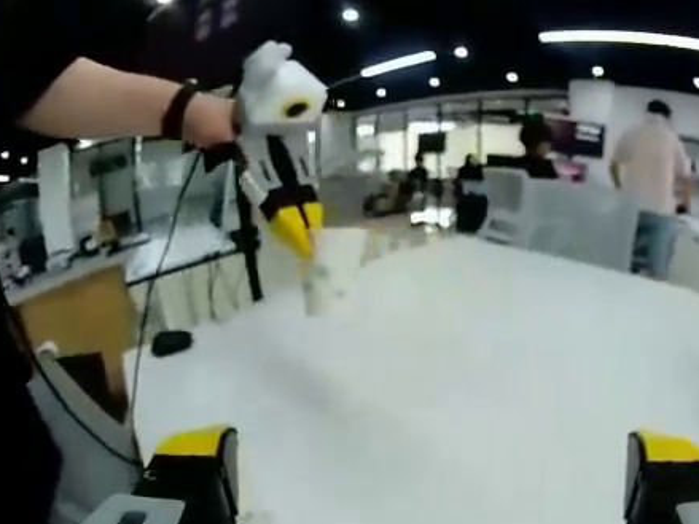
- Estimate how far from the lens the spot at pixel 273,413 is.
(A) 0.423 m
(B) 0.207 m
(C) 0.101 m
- A
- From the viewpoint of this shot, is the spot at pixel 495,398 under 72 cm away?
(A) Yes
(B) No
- A
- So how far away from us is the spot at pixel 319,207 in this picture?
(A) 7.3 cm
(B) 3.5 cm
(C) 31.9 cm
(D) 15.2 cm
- C
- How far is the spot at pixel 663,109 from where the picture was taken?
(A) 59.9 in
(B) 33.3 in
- A
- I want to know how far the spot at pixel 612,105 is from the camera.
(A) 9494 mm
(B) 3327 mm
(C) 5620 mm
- B
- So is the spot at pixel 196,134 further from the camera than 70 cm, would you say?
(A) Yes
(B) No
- B
